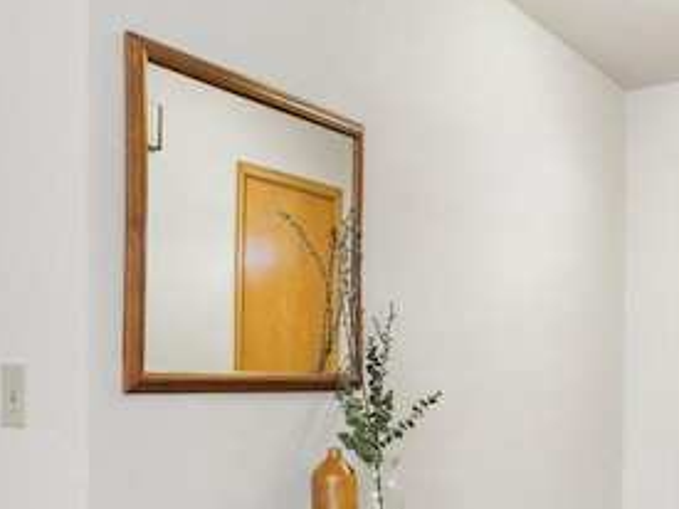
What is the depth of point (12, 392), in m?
1.861
